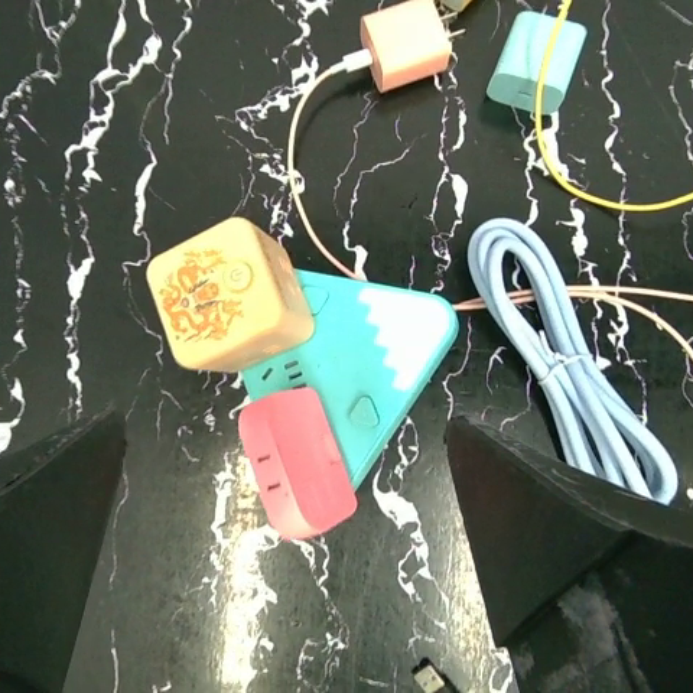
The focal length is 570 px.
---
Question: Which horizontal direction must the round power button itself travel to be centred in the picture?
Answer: Right.

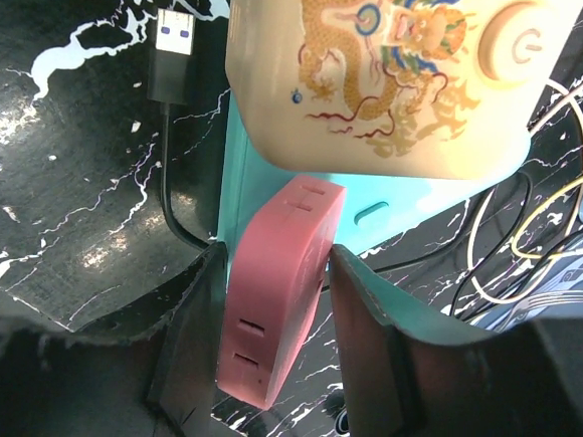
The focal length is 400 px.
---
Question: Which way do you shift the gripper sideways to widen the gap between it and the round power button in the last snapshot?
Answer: Left.

